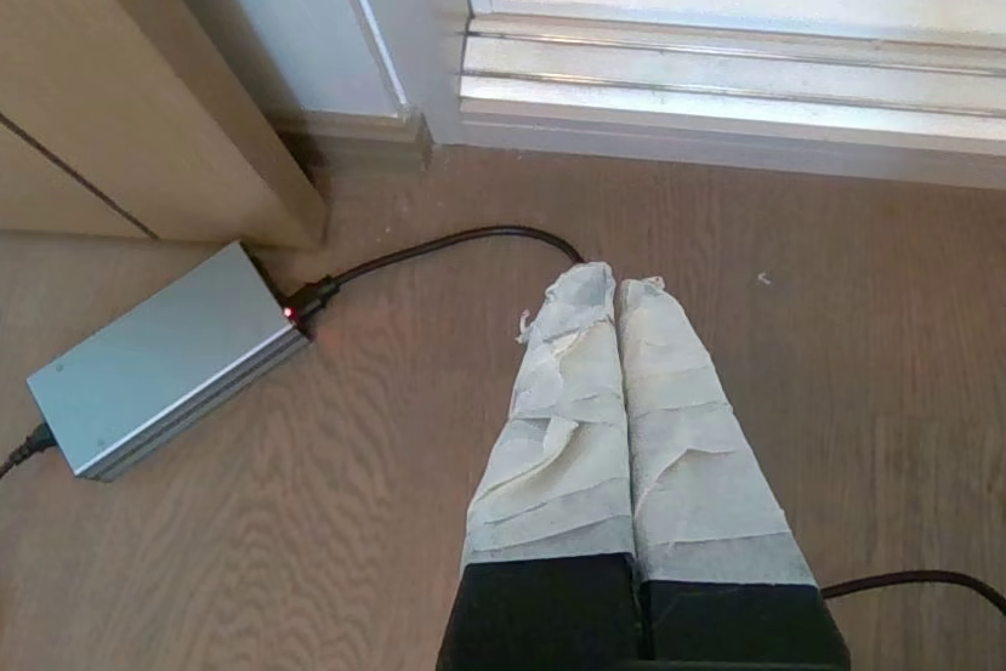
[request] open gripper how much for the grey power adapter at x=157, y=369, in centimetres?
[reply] Looks like 11.0 centimetres.
